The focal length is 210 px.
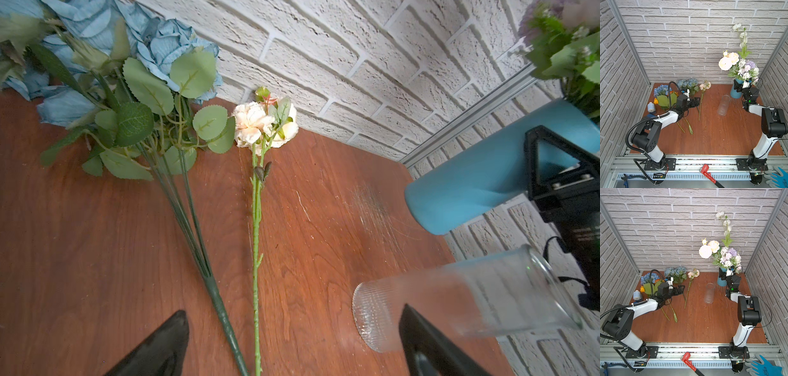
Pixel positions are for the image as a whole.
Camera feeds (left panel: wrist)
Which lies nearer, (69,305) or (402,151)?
(69,305)

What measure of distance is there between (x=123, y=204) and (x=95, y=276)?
0.065 metres

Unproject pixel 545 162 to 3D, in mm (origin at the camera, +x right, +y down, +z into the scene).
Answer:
(303, -30, 272)

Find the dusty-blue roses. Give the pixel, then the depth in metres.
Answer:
(93, 22), 0.160 metres

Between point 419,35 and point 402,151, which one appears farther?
point 402,151

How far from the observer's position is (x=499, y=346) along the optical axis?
53.9cm

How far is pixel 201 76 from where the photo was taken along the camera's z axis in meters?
0.221

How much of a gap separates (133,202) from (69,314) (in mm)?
96

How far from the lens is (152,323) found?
0.574 feet

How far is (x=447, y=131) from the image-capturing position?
671 millimetres

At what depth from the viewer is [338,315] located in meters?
0.287

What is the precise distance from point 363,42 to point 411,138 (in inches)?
14.77

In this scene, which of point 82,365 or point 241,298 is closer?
point 82,365

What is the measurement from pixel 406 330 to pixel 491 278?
185 mm

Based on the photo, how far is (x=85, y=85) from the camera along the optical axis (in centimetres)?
19.1

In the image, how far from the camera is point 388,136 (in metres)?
0.640

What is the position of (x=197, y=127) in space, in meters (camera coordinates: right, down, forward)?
(-0.122, -0.065, 0.254)

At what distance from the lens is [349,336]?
0.920ft
